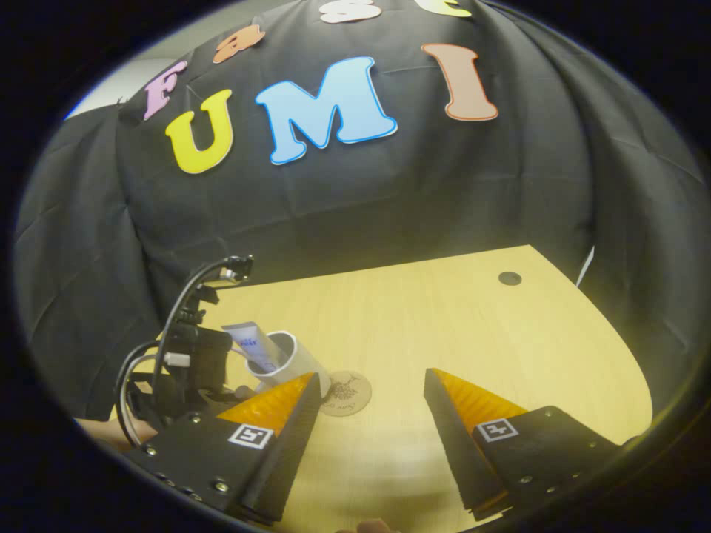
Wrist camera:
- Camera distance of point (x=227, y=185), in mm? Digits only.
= 627
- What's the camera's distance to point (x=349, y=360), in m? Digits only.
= 0.343
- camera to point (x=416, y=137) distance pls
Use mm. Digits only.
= 465
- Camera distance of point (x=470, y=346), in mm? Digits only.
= 309
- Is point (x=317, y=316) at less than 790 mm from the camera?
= Yep
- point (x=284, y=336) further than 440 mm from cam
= Nope
